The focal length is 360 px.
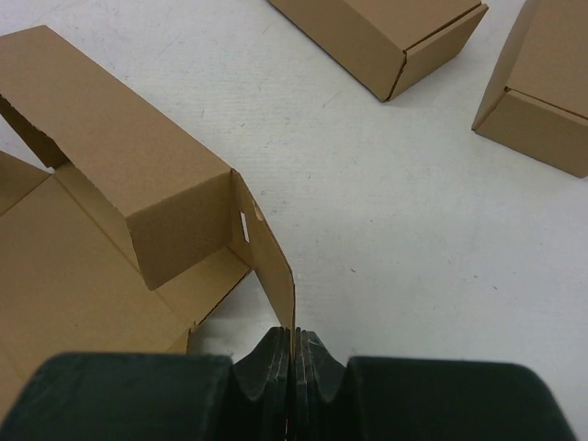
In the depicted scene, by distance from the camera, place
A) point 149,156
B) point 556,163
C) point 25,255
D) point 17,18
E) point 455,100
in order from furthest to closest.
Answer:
1. point 17,18
2. point 455,100
3. point 556,163
4. point 25,255
5. point 149,156

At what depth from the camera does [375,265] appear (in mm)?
252

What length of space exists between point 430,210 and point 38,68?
0.257 m

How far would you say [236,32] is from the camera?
0.332m

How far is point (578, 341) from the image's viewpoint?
0.234m

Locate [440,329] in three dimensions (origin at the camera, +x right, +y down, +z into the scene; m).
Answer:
(0.097, 0.072, 0.236)

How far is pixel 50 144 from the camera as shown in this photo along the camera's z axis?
253 mm

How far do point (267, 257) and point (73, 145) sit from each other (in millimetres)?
94

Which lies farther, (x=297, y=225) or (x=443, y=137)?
(x=443, y=137)

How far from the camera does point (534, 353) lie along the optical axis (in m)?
0.231

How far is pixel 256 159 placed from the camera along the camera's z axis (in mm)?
283

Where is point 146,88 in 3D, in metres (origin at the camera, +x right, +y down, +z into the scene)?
(-0.125, -0.112, 0.308)

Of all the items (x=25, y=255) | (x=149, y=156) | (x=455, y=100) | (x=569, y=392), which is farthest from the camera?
(x=455, y=100)

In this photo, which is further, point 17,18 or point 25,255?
point 17,18

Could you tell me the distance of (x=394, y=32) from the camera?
0.260 metres

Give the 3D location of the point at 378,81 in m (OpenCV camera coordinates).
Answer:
(0.070, -0.111, 0.290)

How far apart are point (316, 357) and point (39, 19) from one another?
1.355ft

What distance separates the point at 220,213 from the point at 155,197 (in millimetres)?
30

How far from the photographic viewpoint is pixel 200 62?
1.046ft

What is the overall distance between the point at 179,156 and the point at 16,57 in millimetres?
120

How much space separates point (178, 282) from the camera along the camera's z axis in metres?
0.231

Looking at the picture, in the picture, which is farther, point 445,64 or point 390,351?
point 445,64

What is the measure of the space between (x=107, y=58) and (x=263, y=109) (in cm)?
15.3
